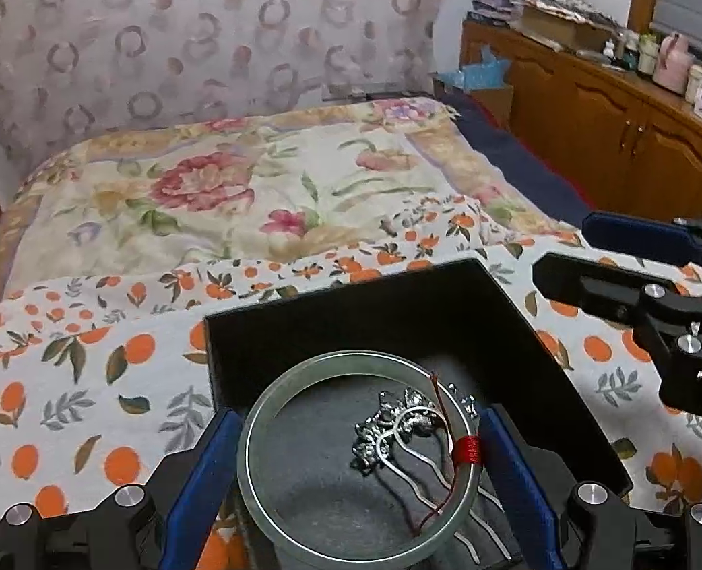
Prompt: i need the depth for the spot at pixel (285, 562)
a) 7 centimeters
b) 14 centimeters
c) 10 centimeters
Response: b

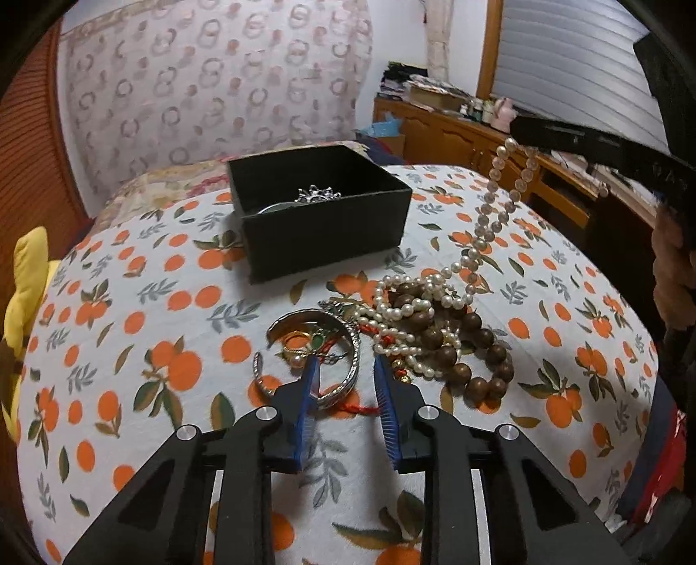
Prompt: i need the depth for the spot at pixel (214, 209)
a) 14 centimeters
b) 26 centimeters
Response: b

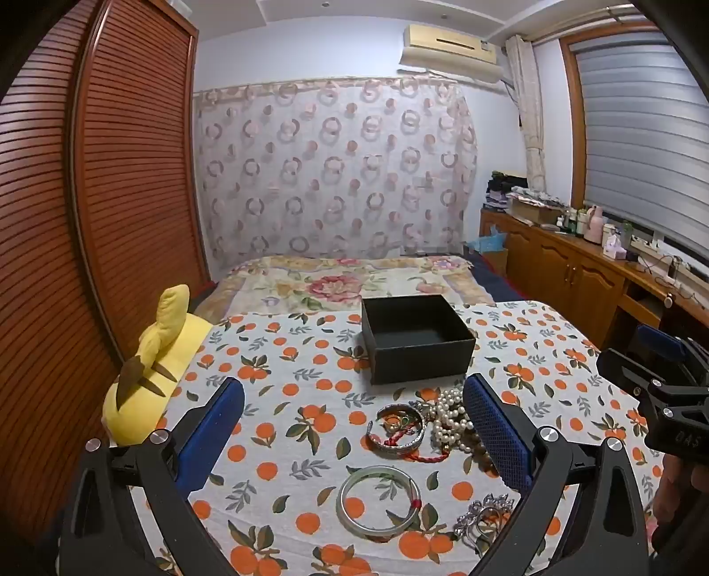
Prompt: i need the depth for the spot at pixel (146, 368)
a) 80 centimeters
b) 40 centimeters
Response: b

